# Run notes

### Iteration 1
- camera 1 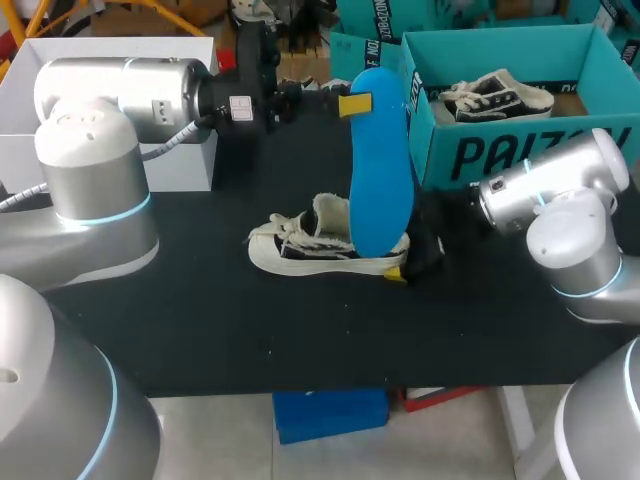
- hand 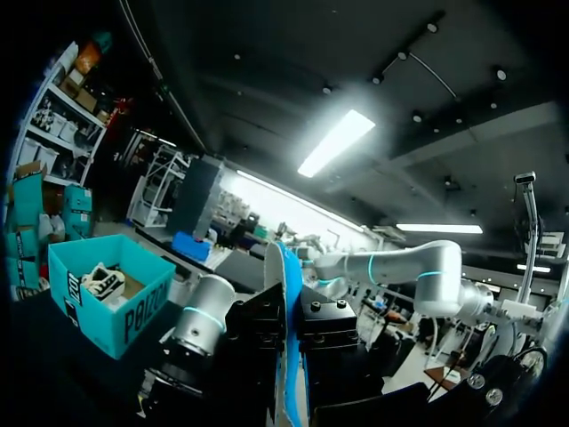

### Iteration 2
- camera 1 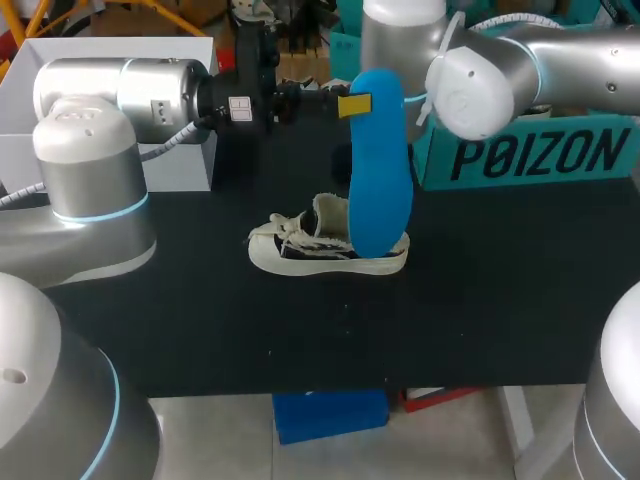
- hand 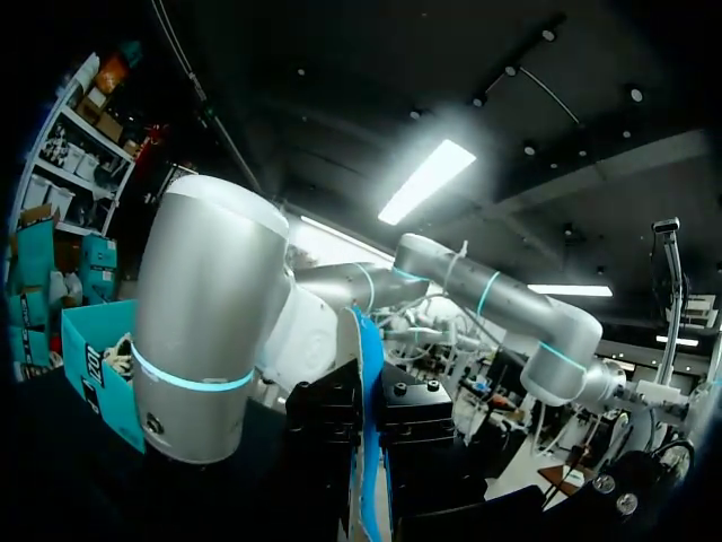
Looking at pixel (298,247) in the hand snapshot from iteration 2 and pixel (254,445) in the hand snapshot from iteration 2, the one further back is pixel (298,247) in the hand snapshot from iteration 2.
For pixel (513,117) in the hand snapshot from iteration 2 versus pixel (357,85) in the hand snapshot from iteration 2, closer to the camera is pixel (513,117) in the hand snapshot from iteration 2.
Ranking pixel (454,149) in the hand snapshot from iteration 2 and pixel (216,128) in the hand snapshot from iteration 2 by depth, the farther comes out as pixel (216,128) in the hand snapshot from iteration 2.
